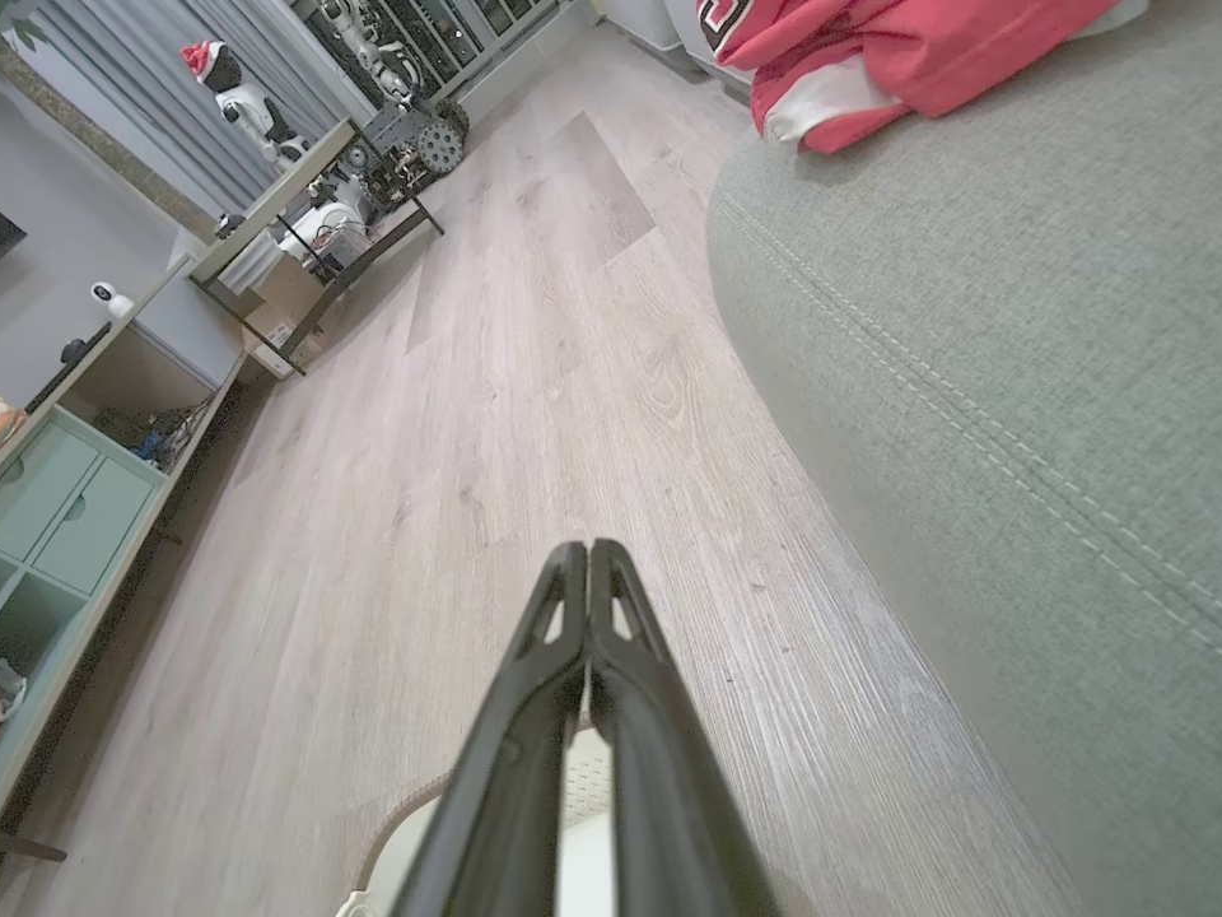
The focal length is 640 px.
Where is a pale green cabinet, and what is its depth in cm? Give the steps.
Position in the image: (38, 498)
Endpoints: (5, 474), (54, 512)
Apparent span = sqrt((54 - 5)^2 + (512 - 474)^2) = 62 px
Actual span: about 13.4 cm
Depth = focal length * actual span / apparent span = 640 * 13.4 / 62 = 138.3 cm
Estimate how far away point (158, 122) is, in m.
3.08
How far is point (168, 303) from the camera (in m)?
2.13
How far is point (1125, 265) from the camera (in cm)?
20.2
